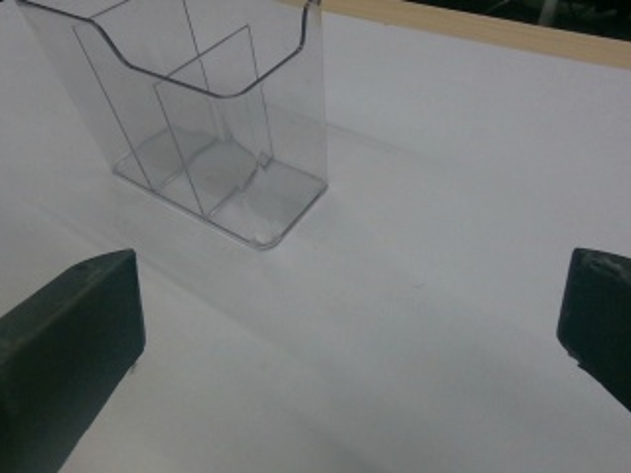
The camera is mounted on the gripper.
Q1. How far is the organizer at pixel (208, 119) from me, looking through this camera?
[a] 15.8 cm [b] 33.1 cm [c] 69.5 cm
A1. a

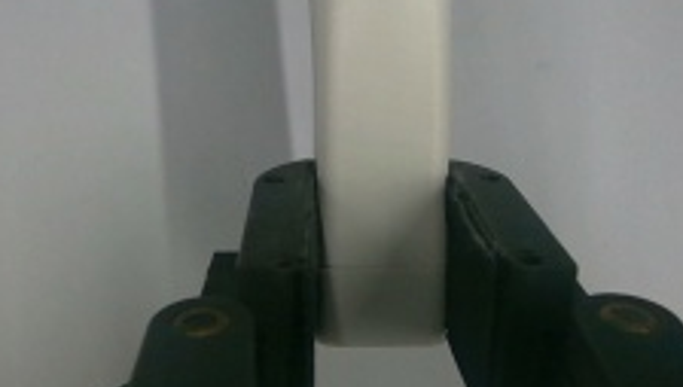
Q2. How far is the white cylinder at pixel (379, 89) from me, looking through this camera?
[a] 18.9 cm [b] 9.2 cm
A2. b

